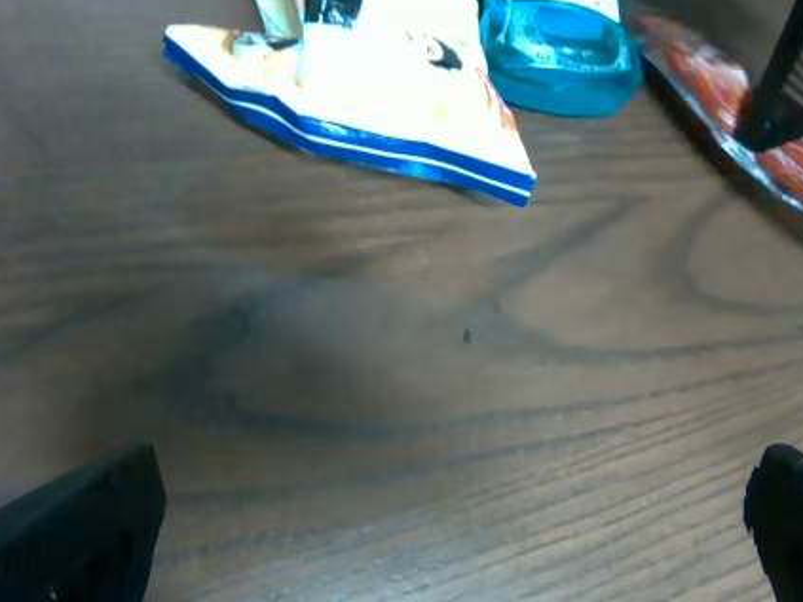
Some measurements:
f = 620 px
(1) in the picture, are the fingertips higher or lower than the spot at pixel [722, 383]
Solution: lower
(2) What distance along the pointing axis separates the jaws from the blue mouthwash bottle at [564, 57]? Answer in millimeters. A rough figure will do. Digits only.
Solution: 206
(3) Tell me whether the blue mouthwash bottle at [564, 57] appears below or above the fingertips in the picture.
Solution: above
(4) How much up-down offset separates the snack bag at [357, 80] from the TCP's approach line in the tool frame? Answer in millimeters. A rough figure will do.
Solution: up 34
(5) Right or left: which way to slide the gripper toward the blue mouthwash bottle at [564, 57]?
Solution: right
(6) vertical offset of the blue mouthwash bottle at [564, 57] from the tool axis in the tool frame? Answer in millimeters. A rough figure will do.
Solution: up 34
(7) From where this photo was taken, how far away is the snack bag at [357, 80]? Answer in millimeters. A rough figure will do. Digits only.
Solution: 216
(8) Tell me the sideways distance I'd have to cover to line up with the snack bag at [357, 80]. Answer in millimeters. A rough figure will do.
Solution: left 33
